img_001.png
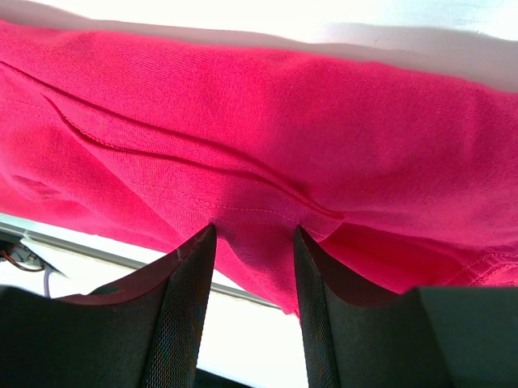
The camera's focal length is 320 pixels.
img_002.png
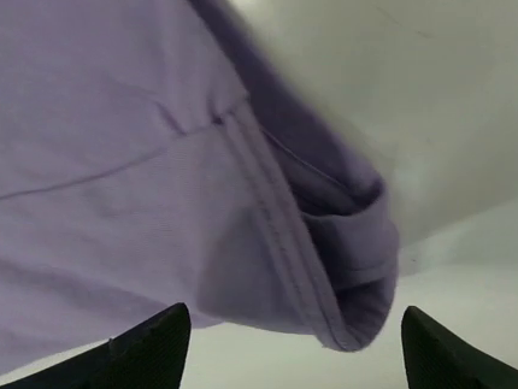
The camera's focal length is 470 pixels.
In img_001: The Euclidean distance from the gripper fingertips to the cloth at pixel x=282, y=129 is 5.8 cm.
